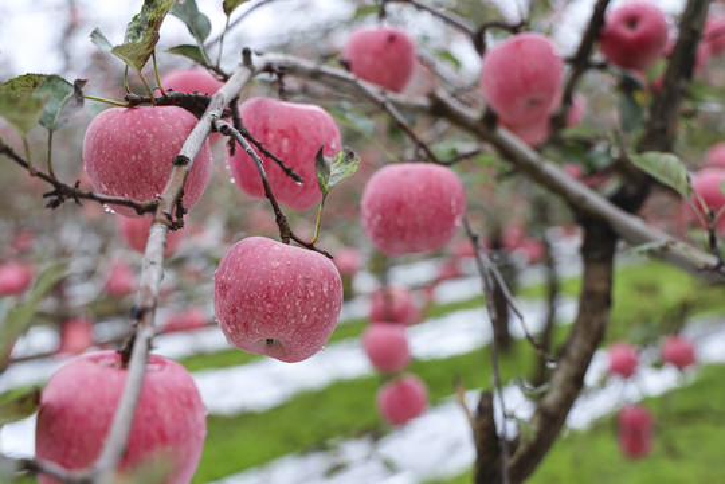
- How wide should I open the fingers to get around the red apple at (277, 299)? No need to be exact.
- 82 millimetres.
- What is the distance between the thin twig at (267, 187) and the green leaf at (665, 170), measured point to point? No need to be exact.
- 440 millimetres.
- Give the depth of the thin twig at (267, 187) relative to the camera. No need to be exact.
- 491 millimetres.
